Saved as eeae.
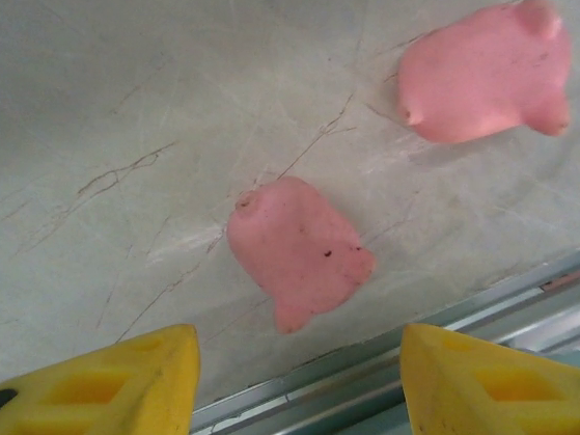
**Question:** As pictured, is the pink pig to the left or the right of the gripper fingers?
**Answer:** Right.

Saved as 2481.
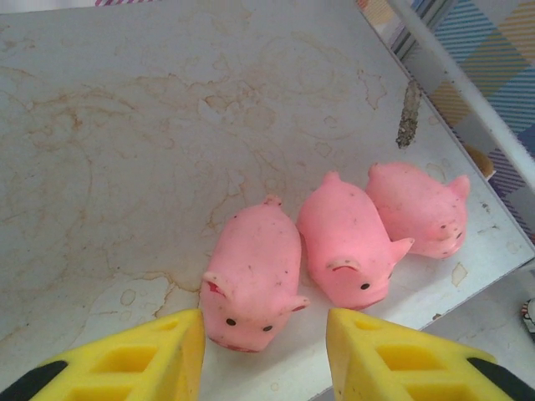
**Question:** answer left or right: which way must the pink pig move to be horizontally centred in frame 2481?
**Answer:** Left.

